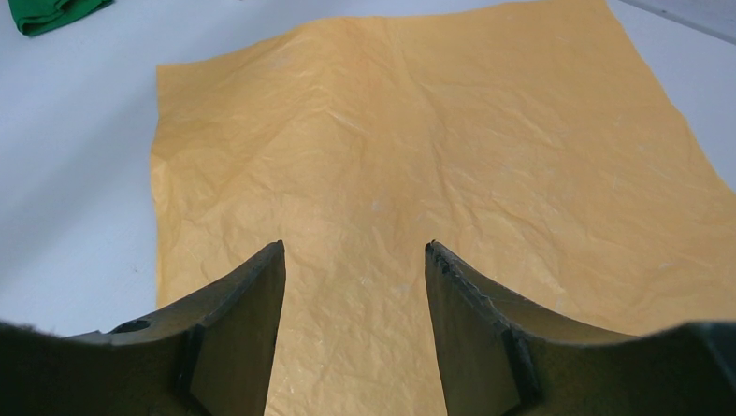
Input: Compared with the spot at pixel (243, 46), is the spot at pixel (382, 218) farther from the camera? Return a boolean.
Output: False
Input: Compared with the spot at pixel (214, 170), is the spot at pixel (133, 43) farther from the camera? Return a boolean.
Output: True
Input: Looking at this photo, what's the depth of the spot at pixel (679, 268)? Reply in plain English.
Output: Looks like 333 mm.
